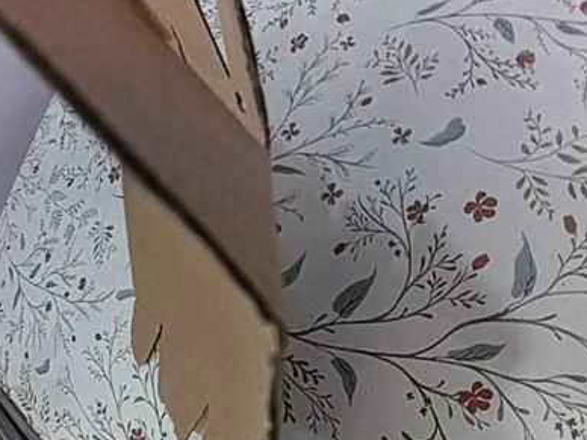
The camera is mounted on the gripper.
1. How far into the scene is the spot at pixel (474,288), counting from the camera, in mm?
244 mm
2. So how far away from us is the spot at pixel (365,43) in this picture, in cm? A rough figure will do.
34 cm
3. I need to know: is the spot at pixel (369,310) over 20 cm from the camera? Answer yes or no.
yes
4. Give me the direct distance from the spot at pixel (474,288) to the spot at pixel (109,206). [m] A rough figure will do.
0.33 m
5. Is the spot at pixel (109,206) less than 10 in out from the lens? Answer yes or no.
no
